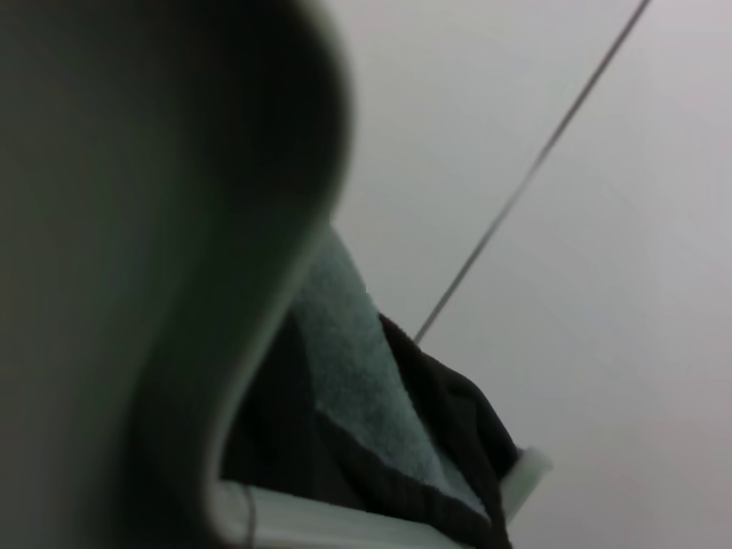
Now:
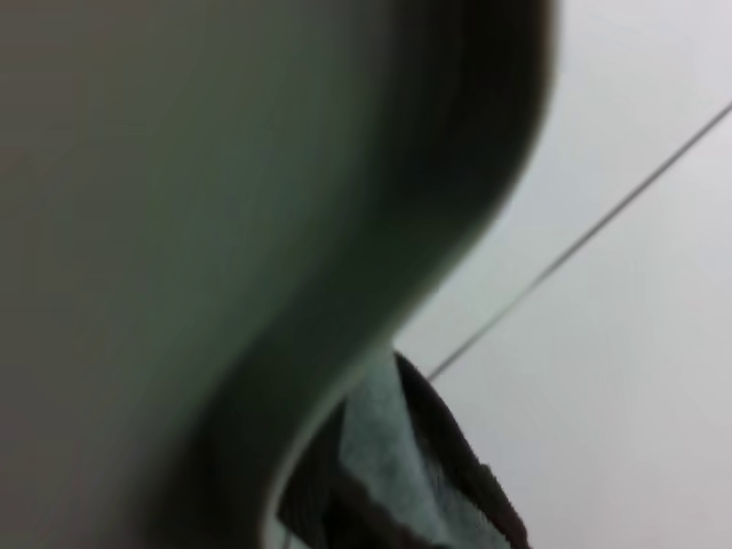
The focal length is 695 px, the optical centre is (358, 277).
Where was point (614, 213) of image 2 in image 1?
[595, 75]
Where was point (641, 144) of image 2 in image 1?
out of view
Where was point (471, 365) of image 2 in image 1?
[489, 266]
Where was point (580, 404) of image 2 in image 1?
[605, 275]
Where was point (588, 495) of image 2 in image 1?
[633, 359]
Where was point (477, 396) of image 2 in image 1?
[502, 294]
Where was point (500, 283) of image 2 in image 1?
[497, 178]
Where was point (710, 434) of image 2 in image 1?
out of view
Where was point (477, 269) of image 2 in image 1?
[471, 171]
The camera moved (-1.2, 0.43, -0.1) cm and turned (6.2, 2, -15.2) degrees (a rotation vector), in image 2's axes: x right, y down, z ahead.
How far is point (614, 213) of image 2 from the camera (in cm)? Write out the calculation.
Match in image 1: (595, 75)
Lens distortion: small
With the camera's turn undone = (595, 75) rotated by (-6.2, -2, 15.2) degrees = (597, 219)
Disparity in x = 597 - 614 = -17 px
Pixels from centre = 597 - 358 = 239 px
Depth = (focal length × move right - pixels from centre × move ahead) / disparity = (695 × (-1.2) - 239 × (-0.1)) / (-17) = (-834 - (-23.9)) / (-17) = -810.1 / (-17) = 47.7 cm
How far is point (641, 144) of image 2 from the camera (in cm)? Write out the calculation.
Match in image 1: out of view, so can't triangulate
Depth by eye ≈ 47.4 cm
